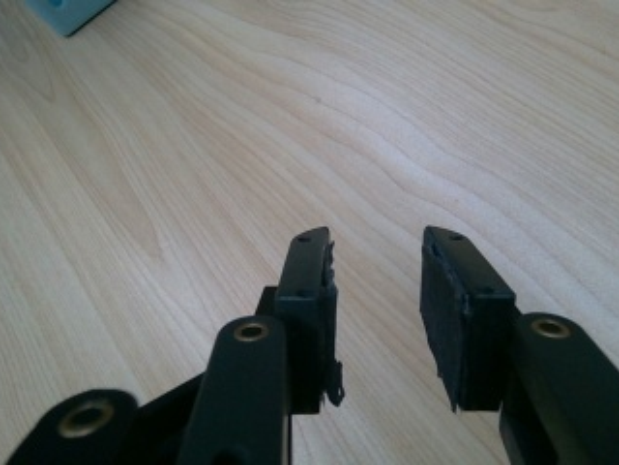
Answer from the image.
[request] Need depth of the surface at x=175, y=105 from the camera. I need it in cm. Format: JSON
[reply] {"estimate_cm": 24.5}
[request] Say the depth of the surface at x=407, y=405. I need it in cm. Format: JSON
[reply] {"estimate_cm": 15.7}
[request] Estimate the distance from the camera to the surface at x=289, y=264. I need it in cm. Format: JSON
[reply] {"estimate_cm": 8.7}
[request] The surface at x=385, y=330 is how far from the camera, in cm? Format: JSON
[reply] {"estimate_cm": 17.0}
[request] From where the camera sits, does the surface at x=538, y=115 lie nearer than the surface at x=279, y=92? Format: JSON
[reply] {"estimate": true}
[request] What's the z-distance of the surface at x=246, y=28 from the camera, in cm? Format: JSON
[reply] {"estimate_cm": 25.4}
